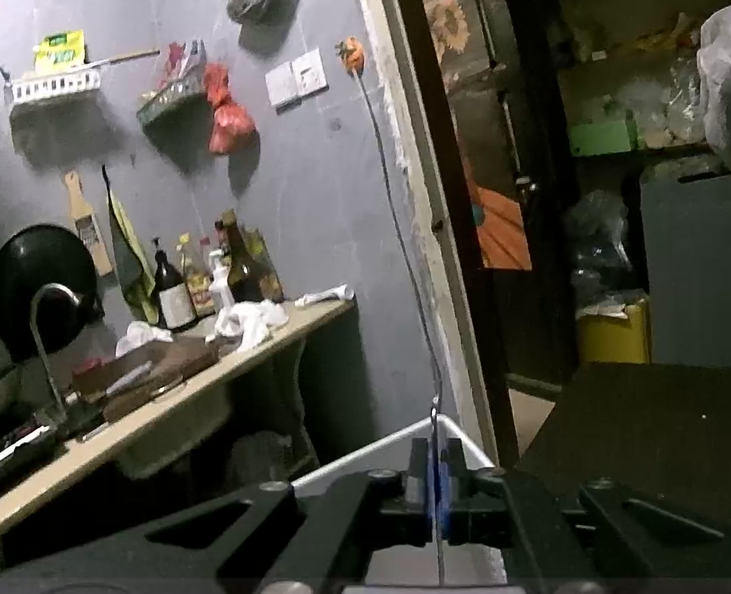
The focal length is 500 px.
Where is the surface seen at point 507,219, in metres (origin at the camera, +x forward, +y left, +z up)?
(1.679, -0.491, 0.277)

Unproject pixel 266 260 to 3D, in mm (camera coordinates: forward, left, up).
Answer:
(1259, 255, 95)

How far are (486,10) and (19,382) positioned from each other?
1665 millimetres

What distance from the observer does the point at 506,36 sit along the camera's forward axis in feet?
4.654

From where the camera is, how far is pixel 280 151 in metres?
1.124

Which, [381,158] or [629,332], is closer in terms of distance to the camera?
[381,158]

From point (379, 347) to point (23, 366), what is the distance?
35.28 inches

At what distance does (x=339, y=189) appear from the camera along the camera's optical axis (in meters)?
1.053

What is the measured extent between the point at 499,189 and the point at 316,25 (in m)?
0.944

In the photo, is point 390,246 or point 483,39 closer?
point 390,246

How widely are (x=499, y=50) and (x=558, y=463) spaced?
56.97 inches

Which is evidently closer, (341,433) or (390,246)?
(390,246)

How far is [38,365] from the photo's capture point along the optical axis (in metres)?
1.033

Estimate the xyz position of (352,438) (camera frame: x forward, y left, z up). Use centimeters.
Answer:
(131.9, 4.1, -38.3)

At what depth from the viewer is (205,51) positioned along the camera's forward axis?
1165mm

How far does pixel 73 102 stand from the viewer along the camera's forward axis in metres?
1.107

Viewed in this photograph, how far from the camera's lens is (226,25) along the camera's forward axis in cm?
109.2

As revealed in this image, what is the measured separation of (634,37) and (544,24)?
1.218 ft

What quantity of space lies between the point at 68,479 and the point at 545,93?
5.963ft

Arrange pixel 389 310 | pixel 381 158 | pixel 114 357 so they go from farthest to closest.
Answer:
pixel 114 357 > pixel 389 310 > pixel 381 158

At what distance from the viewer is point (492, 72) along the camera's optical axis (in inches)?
59.30

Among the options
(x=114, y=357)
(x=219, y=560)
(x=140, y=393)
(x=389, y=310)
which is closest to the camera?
(x=219, y=560)

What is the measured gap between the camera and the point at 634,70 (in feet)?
5.217
